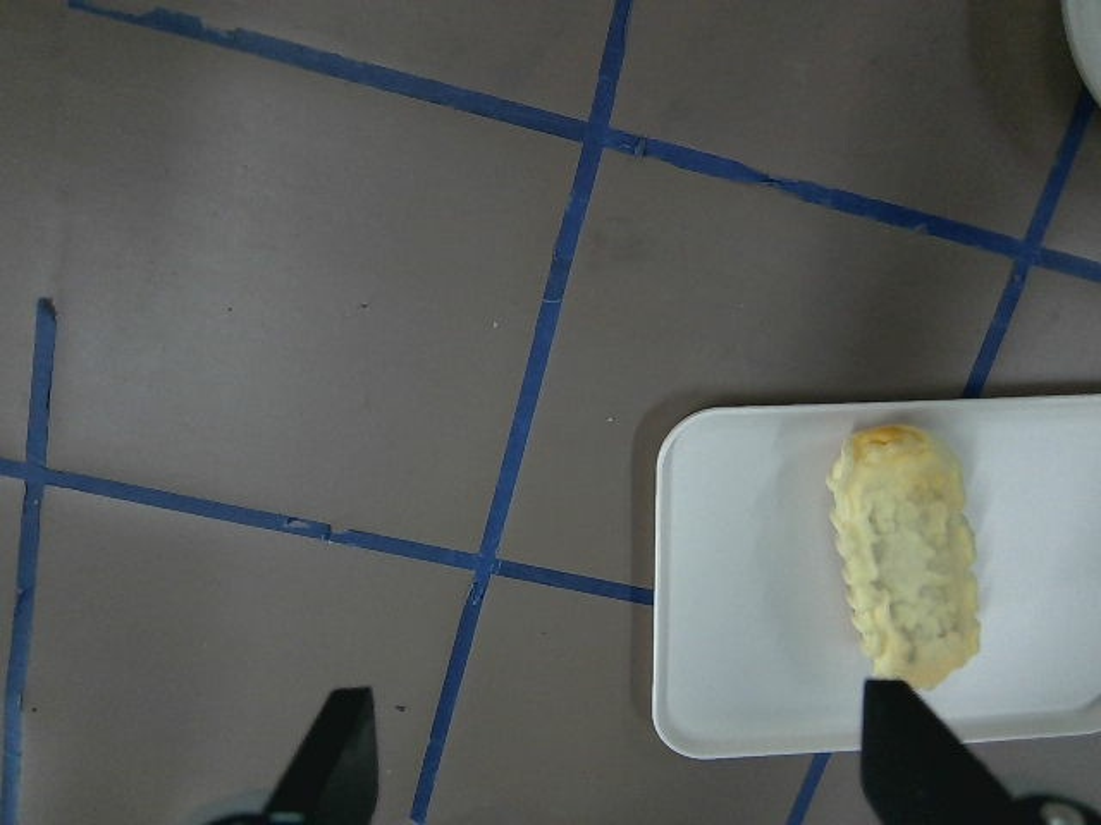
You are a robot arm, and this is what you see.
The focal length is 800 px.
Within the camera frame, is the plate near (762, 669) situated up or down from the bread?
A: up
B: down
B
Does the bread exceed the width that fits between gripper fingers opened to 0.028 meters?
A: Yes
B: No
A
